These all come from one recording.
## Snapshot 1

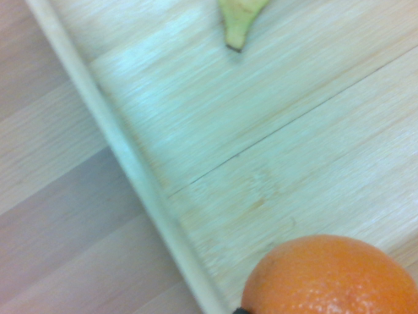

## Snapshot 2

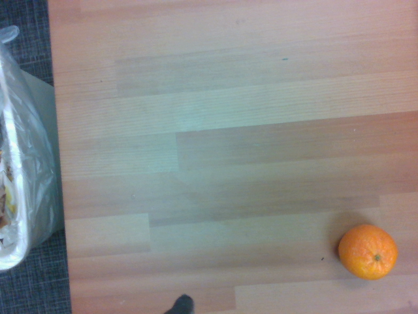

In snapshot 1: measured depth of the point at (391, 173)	0.28 meters.
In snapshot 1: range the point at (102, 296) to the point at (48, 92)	0.12 meters.
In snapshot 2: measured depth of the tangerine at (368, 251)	0.39 meters.
